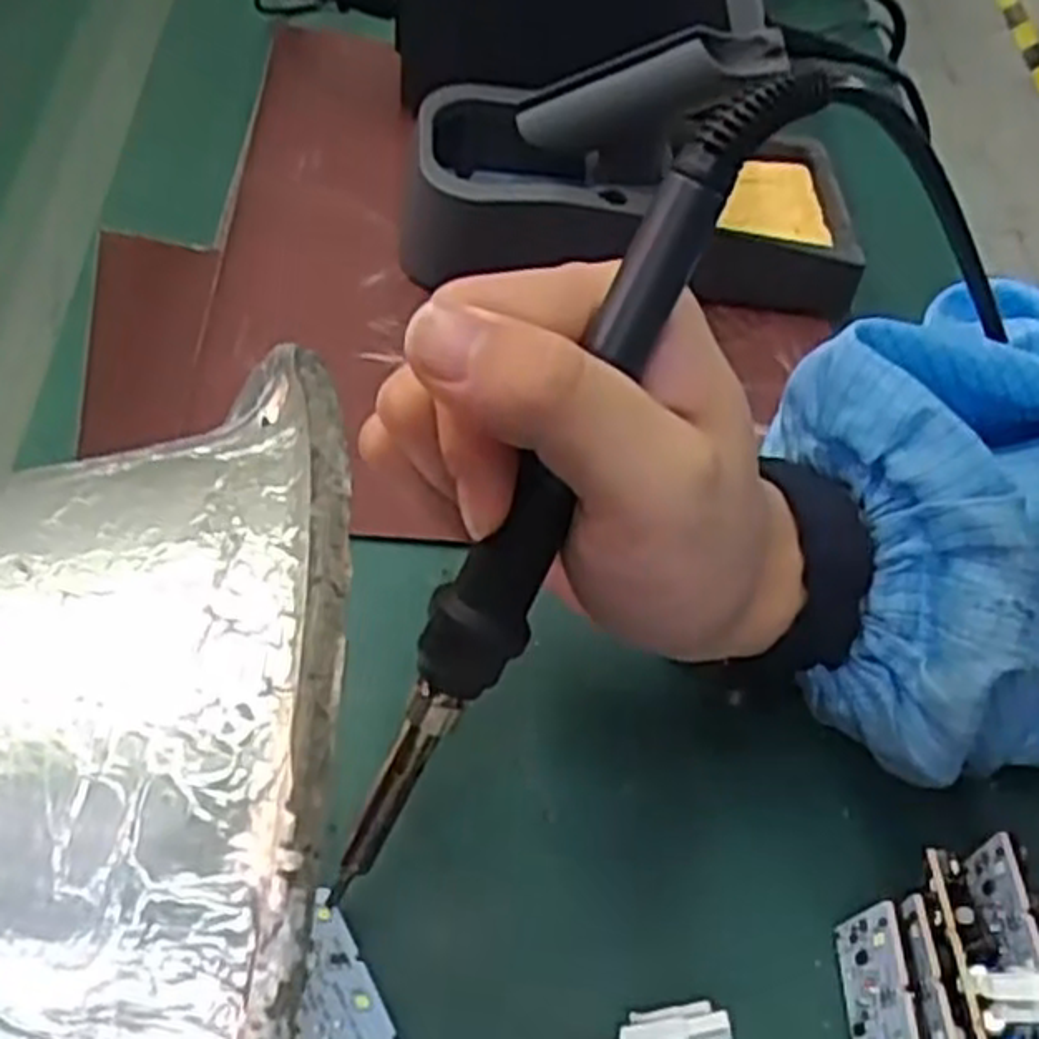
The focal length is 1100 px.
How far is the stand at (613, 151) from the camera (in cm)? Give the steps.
Edges: (401, 218), (861, 250)
True span across the line of sight ≈ 16.5 cm
Span in the image = sqrt((861 - 401)^2 + (250 - 218)^2) = 461 px
Distance from the camera = focal length * true span / span in the image = 1100 * 16.5 / 461 = 39.4 cm
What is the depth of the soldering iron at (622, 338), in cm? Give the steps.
Edges: (789, 77), (327, 903)
True span across the line of sight ≈ 19.6 cm
Span in the image = sqrt((789 - 327)^2 + (903 - 77)^2) = 946 px
Distance from the camera = focal length * true span / span in the image = 1100 * 19.6 / 946 = 22.8 cm
